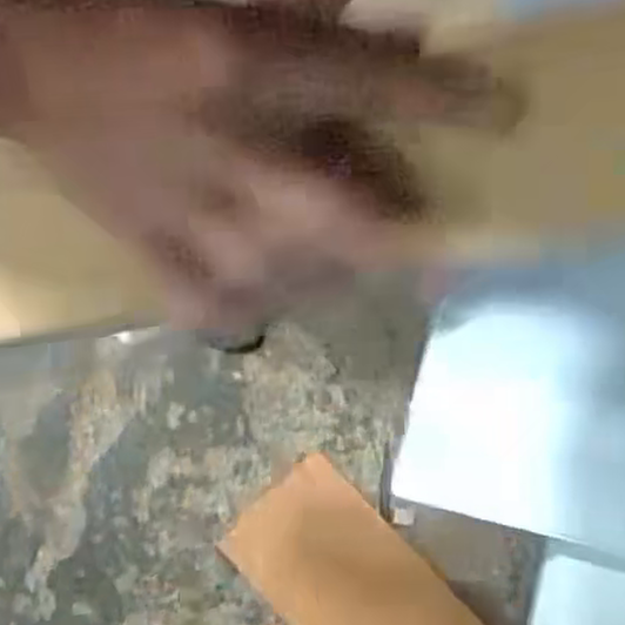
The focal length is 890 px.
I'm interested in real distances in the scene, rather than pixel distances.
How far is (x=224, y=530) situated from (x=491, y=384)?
88.7cm

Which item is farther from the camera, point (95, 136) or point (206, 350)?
point (206, 350)

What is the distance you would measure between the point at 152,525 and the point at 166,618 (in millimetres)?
115

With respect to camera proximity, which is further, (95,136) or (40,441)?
(40,441)

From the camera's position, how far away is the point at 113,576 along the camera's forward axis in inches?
44.18

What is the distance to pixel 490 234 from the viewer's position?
291mm

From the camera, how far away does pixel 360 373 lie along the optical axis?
1.17 metres

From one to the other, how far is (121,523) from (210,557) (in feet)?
0.40

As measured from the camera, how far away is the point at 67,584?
1.12 m

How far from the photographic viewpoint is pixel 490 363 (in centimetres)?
29.4

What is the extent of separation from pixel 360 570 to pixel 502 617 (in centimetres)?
18.4

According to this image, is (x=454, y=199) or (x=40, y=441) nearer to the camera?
(x=454, y=199)

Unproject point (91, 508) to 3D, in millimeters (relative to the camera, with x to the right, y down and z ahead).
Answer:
(-280, 249, 1144)

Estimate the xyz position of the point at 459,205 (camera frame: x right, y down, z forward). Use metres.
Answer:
(0.049, -0.035, 0.292)

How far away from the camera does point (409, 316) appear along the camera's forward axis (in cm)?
116.5

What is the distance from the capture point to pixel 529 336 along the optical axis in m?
0.29

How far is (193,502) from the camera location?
114.4cm

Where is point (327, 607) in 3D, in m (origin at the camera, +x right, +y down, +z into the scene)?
(0.018, 0.366, 1.087)

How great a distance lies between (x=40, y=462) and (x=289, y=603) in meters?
0.37

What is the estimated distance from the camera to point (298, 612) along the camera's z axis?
42.75 inches

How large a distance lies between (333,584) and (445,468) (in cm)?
85.3
